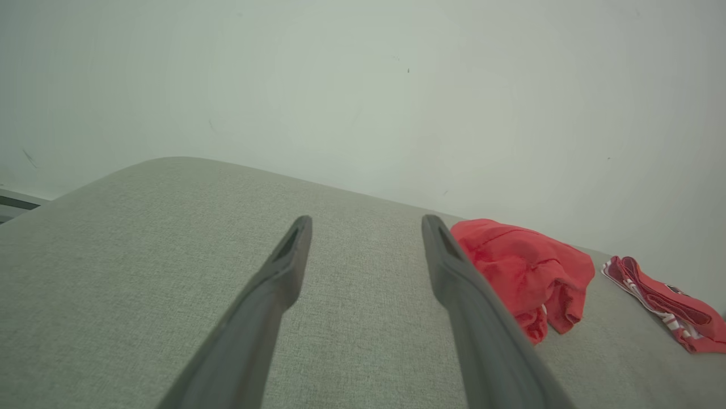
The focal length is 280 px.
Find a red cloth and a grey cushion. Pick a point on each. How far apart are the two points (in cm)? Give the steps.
Red cloth: pixel (537, 271), depth: about 25.7 cm
Grey cushion: pixel (132, 257), depth: about 25.1 cm
Gap across the image: about 38.4 cm
Depth gap = 25.7 - 25.1 = 0.6 cm
Straight-line distance = sqrt(gap across the image^2 + depth gap^2) = sqrt(38.4^2 + 0.6^2) = 38.4 cm
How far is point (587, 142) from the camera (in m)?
0.680
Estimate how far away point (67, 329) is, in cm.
18.6
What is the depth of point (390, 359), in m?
0.231
